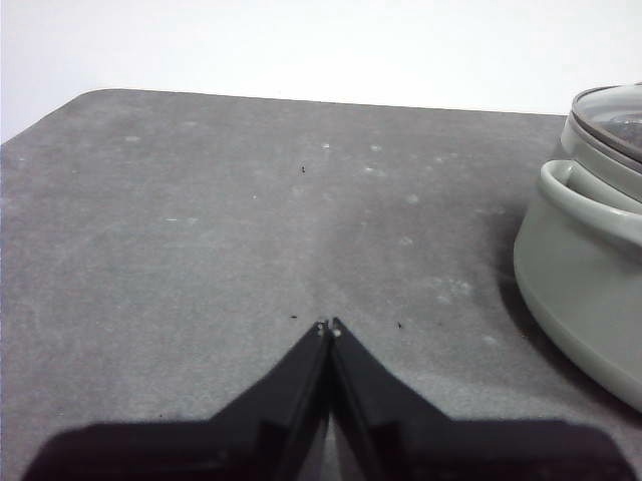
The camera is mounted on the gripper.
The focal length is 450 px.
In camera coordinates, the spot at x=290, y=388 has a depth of 0.09 m.
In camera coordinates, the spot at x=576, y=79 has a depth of 0.75 m.
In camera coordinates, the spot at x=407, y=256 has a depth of 0.38 m.
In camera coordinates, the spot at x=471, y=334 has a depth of 0.30 m.
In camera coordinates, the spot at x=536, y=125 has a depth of 0.71 m.
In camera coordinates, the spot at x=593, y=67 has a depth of 0.74 m.
